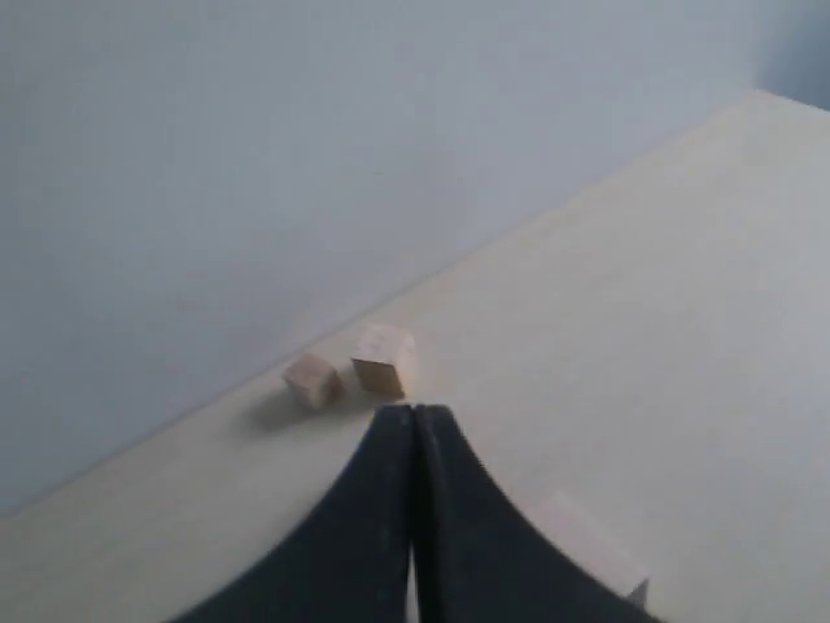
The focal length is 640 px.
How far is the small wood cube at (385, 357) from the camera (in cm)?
66.9
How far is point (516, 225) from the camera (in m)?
0.836
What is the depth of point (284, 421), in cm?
66.8
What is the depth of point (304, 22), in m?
0.552
